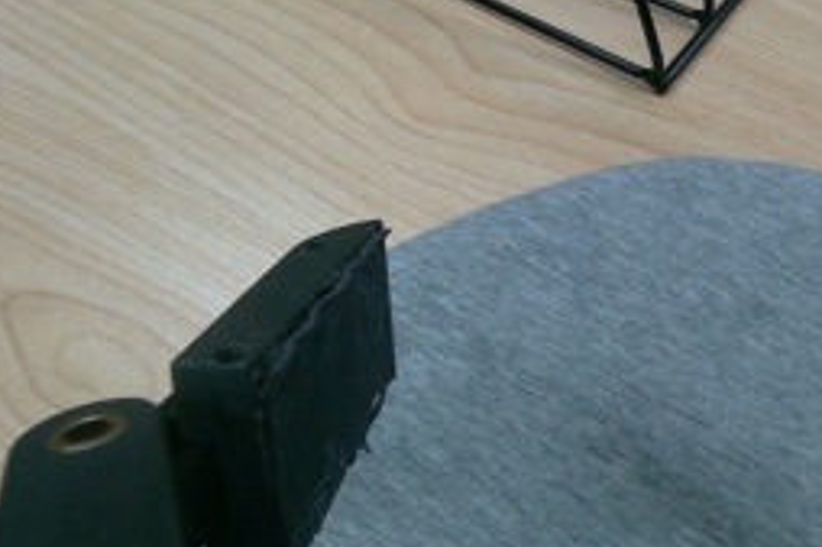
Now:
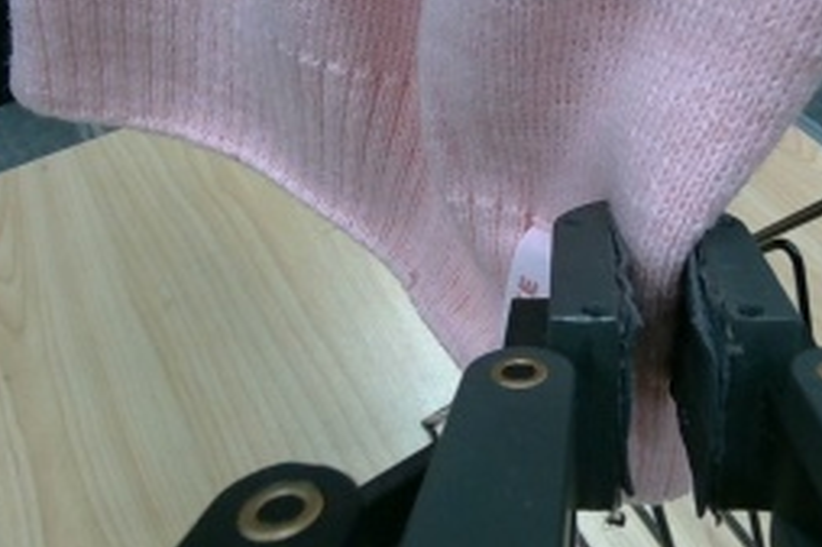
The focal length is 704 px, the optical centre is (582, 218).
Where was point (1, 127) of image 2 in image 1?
out of view
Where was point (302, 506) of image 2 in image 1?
on the gripper
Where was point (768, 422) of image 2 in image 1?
on the gripper
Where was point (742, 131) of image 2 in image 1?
out of view
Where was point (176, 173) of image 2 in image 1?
out of view
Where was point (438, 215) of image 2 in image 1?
out of view
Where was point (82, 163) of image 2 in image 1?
out of view
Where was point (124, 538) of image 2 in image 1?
out of view
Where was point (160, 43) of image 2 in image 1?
out of view
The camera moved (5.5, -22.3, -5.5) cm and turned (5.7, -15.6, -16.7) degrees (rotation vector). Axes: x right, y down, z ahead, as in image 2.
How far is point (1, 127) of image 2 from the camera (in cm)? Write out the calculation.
Same point in image 1: out of view, so can't triangulate
Depth by eye ≈ 128.7 cm
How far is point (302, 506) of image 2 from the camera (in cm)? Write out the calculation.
Same point in image 1: it moves with the camera, so can't triangulate
Depth by eye ≈ 5.8 cm
